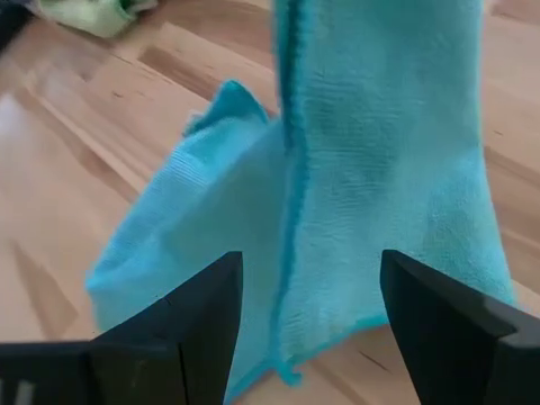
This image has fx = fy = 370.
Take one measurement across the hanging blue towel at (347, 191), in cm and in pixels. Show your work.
True size ≈ 22.6 cm
Opposite edges: (127, 216), (485, 176)
Size in pixels = √((485 - 127)² + (216 - 176)²) = 360 px
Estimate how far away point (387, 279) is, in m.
0.10
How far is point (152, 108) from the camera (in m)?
0.30
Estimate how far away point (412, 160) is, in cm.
17.6
